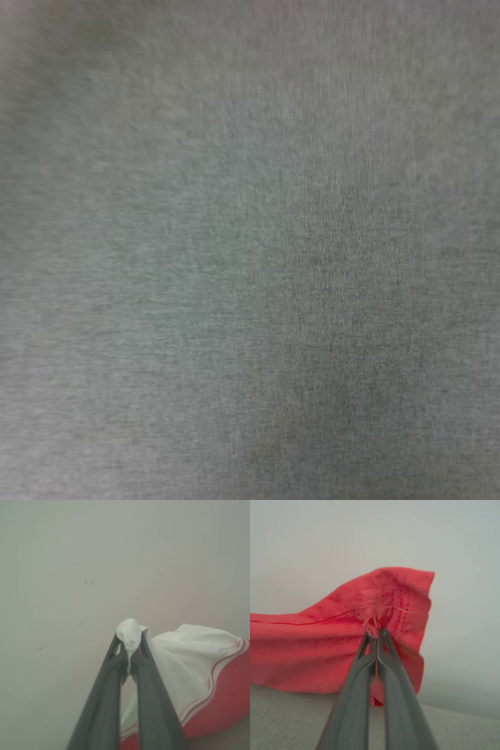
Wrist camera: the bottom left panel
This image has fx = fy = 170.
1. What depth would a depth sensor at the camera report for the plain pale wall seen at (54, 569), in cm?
29.1 centimeters
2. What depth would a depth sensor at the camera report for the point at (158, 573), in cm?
33.5 centimeters
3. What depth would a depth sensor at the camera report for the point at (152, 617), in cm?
36.1 centimeters
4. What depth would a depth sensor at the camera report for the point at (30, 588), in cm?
29.2 centimeters
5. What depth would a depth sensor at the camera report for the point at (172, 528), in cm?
31.4 centimeters
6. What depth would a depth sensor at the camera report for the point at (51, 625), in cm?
31.7 centimeters
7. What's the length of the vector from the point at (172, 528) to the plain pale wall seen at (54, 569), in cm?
23.1 centimeters
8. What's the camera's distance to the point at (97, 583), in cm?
31.4 centimeters
